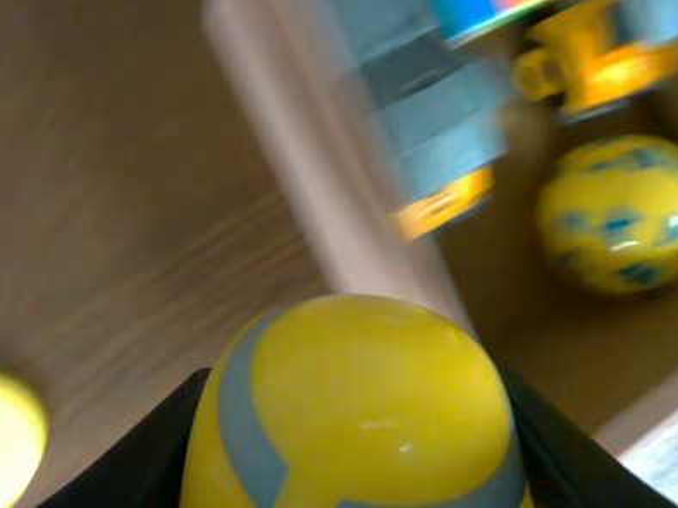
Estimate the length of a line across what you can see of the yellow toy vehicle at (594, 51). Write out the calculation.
True size ≈ 4.5 cm
Edge pixels: (574, 5), (617, 101)
Size in pixels = √((617 − 574)² + (101 − 5)²) = 105 px
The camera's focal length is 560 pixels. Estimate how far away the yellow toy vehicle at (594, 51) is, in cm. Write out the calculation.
Distance = focal length × true size ÷ size in pixels = 560 × 4.5 ÷ 105 = 24.0 cm
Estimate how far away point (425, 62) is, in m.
0.176
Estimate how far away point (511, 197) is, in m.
0.262
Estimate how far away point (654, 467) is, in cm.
28.4
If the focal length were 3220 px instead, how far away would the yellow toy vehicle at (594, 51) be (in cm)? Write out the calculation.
Distance = focal length × true size ÷ size in pixels = 3220 × 4.5 ÷ 105 = 138.0 cm
